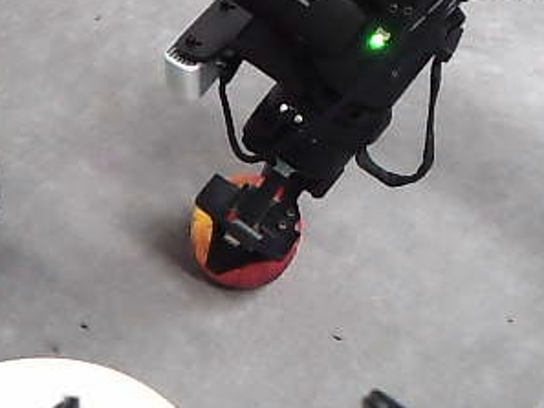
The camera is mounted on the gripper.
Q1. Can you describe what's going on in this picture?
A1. A black robot arm with a small green light reaches down over a round red and orange object on a plain grey surface. Part of a pale, rounded object shows in the lower left corner, and the dark tips of something poke in along the bottom edge.

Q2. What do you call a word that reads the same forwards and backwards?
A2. A palindrome

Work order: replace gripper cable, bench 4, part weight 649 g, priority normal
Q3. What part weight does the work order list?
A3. 649 g

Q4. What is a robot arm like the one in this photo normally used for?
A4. It is normally used to pick up and move objects.

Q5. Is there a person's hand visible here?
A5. No, there is no hand in view.

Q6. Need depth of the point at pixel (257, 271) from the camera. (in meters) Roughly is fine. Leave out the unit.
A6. 0.53

